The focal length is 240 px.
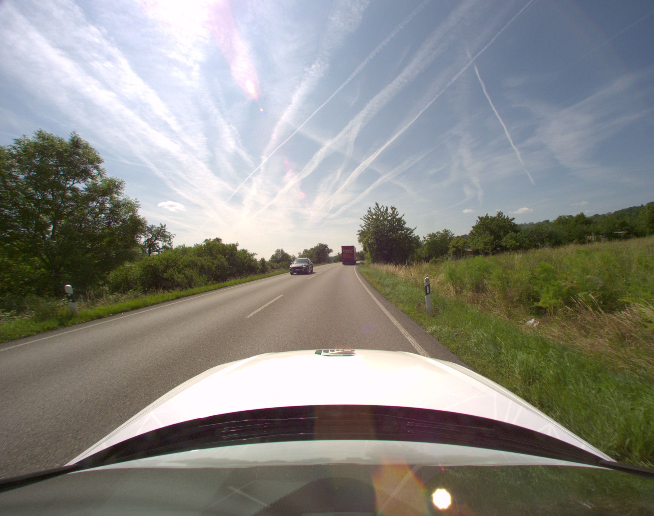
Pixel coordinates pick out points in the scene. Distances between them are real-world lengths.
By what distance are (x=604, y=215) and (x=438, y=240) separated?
154ft

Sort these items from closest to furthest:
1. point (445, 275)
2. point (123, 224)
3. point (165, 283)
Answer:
point (445, 275), point (123, 224), point (165, 283)

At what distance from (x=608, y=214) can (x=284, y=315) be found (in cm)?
9059

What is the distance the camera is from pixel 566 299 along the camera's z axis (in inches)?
239

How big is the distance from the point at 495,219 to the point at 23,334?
68537 mm

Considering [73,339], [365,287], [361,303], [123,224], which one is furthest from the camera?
[123,224]

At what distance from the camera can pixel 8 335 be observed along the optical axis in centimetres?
512

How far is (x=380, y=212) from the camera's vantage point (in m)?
35.8

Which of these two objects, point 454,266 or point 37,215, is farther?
point 37,215

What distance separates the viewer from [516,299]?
701 centimetres

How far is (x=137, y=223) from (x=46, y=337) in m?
15.1

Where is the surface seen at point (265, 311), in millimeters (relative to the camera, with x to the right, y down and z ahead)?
(-1928, 1575, 7159)

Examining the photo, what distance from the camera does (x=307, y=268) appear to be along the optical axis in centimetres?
2506

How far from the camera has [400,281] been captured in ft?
43.7

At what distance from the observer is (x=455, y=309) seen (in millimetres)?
6096

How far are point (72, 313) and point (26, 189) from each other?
14503 millimetres

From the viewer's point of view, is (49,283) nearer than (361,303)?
No

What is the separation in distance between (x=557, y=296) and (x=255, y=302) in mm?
8629

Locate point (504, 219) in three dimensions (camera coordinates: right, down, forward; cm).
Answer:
(3825, -808, 5405)

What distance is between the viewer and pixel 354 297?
30.4 feet

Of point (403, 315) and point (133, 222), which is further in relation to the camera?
point (133, 222)

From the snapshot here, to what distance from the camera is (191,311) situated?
737cm

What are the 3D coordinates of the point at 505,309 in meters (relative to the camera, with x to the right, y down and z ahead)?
(4.70, 1.42, 6.61)
